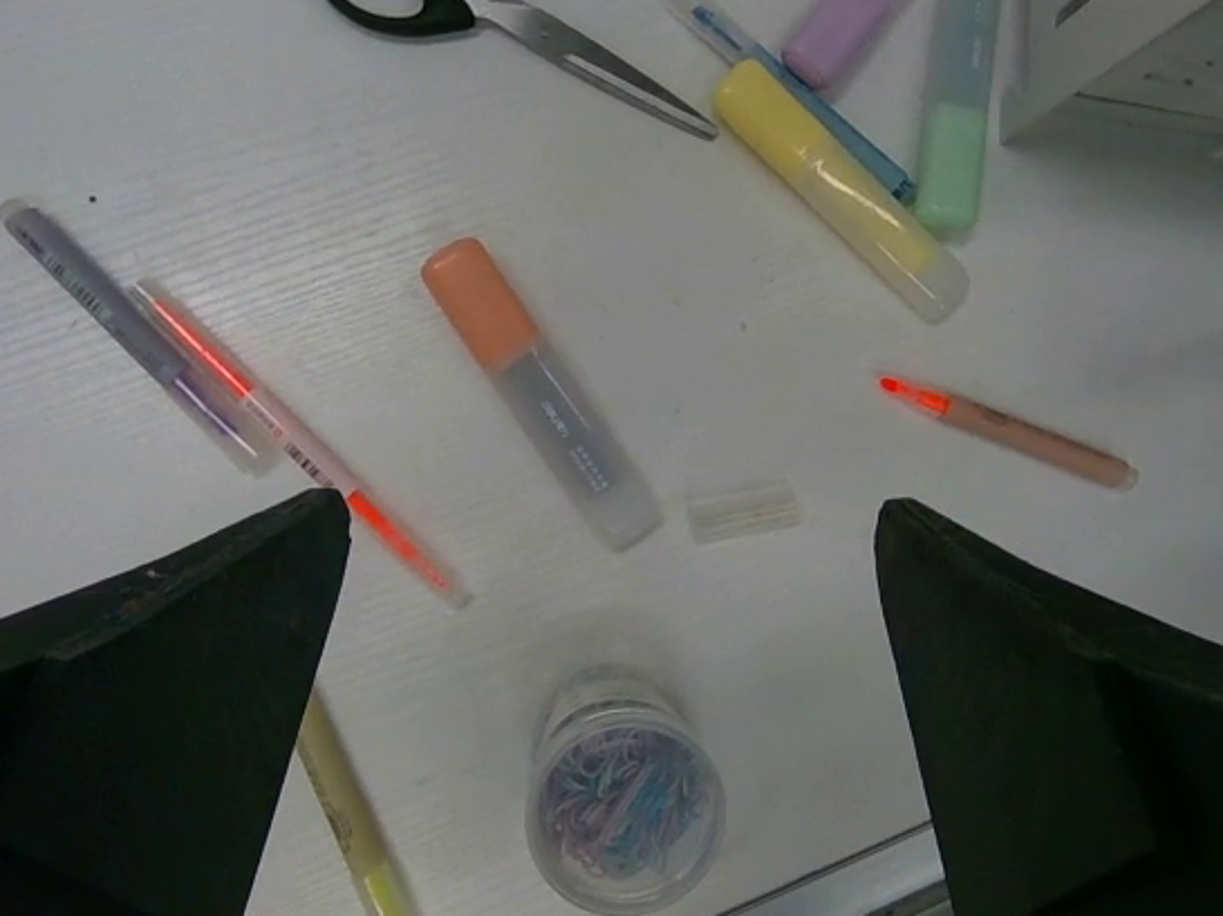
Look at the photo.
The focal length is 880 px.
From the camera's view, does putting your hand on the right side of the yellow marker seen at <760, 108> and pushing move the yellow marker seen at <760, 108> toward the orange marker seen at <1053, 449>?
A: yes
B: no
B
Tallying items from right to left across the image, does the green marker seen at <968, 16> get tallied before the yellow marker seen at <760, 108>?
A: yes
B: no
A
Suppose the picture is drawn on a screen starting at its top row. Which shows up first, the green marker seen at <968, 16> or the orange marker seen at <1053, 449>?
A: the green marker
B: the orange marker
A
